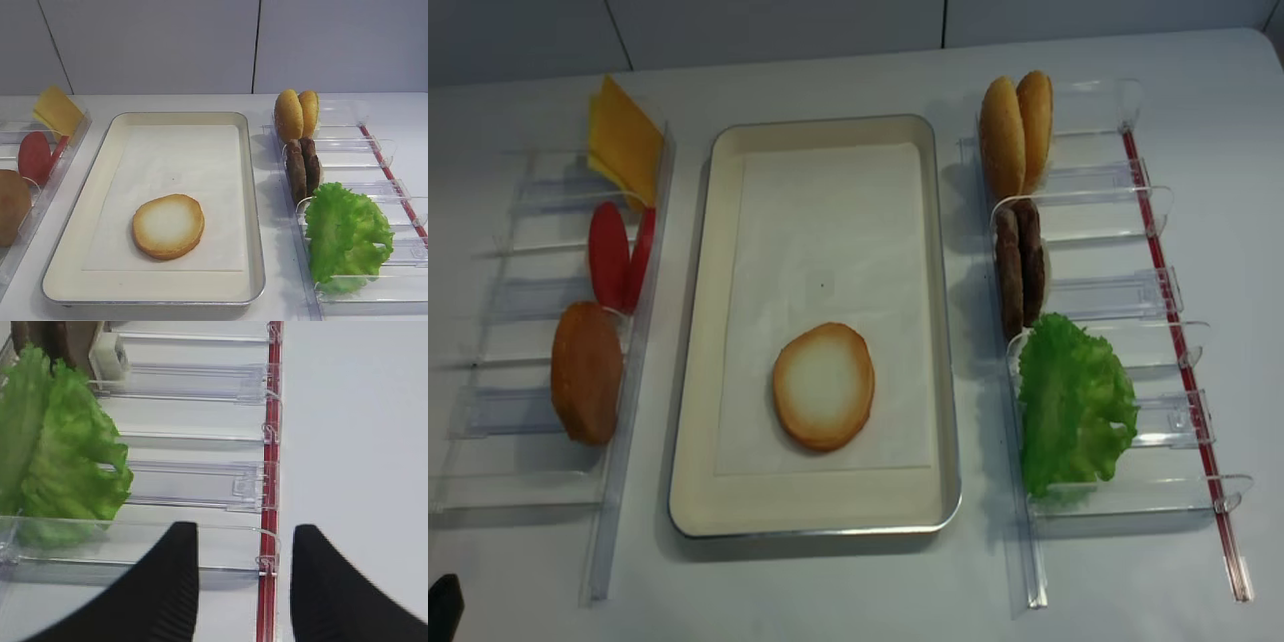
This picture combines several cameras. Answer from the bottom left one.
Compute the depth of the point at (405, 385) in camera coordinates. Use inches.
15.0 inches

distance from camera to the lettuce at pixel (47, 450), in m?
0.287 metres

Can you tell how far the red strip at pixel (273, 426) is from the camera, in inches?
14.4 inches

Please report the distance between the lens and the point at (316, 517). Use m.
0.319 metres

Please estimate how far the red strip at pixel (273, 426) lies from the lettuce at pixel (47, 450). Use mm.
166 millimetres

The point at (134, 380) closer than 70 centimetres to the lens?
yes

